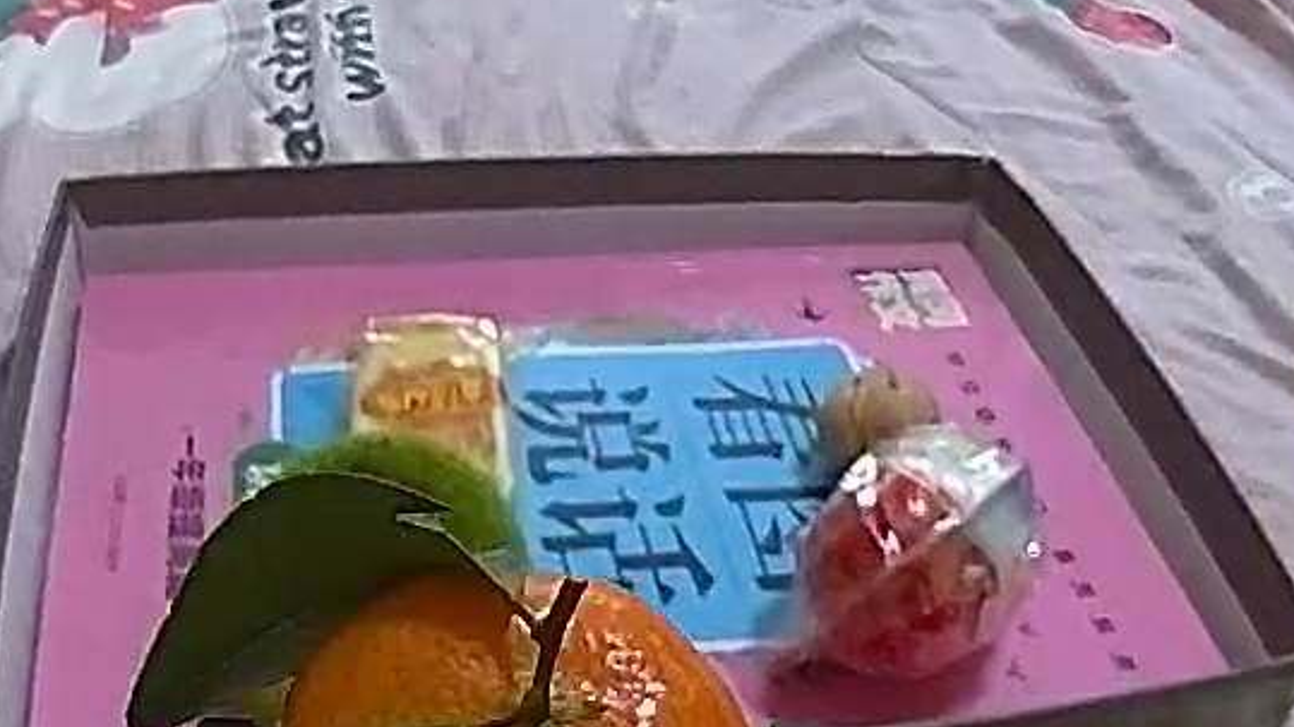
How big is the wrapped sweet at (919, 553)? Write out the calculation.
Real size: about 5.8 cm
Endpoints: (895, 684), (944, 427)
Size in pixels = sqrt((944 - 895)^2 + (684 - 427)^2) = 262 px
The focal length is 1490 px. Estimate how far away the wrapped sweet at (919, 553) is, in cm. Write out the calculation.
Depth = focal length * real size / size in pixels = 1490 * 5.8 / 262 = 33.0 cm
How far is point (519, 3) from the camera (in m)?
0.597
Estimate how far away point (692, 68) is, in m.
0.567
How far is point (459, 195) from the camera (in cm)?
45.2
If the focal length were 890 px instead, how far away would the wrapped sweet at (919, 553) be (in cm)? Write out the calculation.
Depth = focal length * real size / size in pixels = 890 * 5.8 / 262 = 19.7 cm
